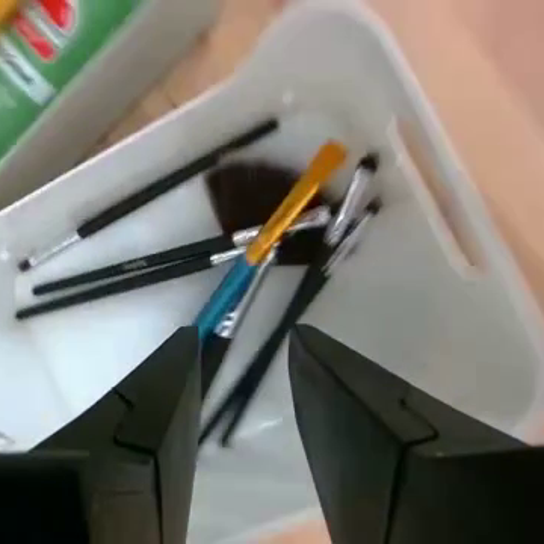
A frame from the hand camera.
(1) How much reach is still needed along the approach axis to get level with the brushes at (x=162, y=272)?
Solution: 11.5 cm
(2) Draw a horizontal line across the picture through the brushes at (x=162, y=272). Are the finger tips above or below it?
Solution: below
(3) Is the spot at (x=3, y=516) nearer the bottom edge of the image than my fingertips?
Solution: yes
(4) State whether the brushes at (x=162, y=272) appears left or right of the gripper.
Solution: left
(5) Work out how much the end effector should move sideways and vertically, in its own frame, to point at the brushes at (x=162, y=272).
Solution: left: 3.2 cm, down: 2.3 cm
